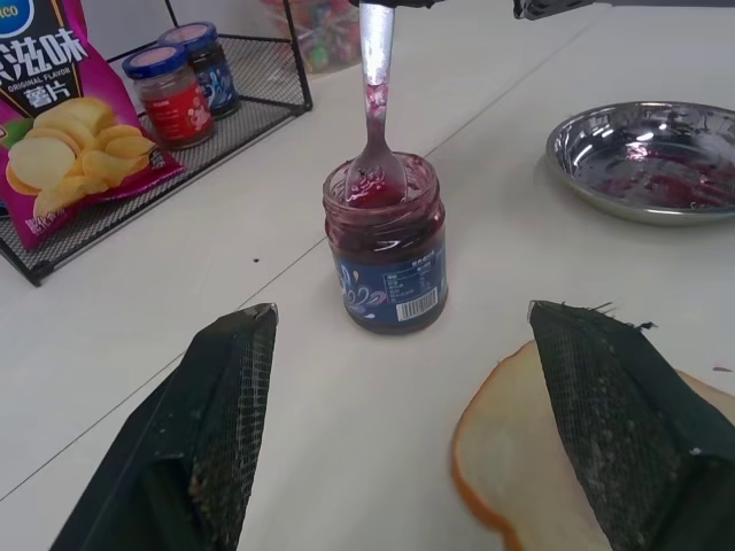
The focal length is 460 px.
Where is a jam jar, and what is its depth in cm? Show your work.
Pixel: (386, 245)
Opposite edges: (332, 249), (444, 239)
Span in pixels = √((444 - 332)² + (249 - 239)²) = 112 px
Real span ≈ 5.1 cm
Depth = focal length · real span / span in pixels = 460 · 5.1 / 112 = 20.9 cm
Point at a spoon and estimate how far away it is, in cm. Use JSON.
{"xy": [374, 109], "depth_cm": 19.4}
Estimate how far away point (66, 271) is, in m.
0.32
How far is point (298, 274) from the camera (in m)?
0.28
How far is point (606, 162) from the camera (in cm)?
31.4
